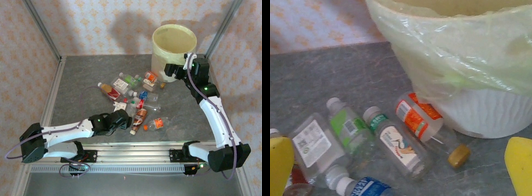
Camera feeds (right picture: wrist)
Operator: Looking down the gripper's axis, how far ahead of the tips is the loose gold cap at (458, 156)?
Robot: Roughly 0.175 m ahead of the tips.
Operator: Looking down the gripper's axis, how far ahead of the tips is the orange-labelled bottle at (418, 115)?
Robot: Roughly 0.241 m ahead of the tips.
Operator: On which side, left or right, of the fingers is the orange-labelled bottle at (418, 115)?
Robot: Right, no doubt.
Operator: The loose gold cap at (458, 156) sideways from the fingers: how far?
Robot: 0.095 m to the right, roughly.
